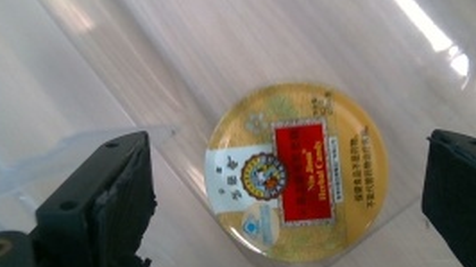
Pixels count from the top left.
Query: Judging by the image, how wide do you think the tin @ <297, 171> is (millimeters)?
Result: 68 millimeters
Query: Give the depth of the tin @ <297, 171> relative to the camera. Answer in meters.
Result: 0.146 meters
